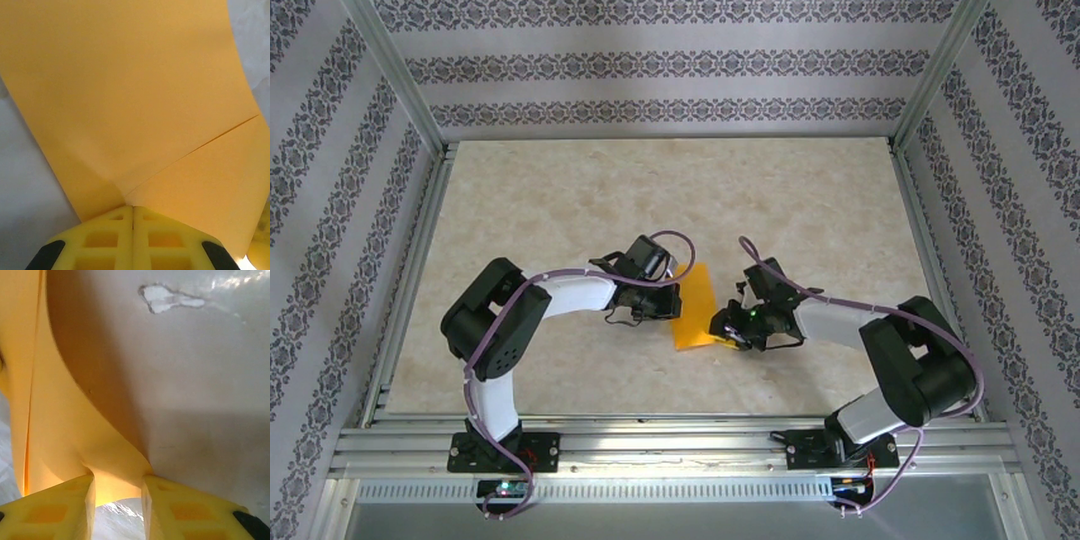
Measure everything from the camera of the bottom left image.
Self-check: in my camera frame, up or down to aim at the small white chip at 166,298?
Options: up | down
=> up
Should the hand be moved left or right to match up with the small white chip at 166,298?
Options: left | right
=> right
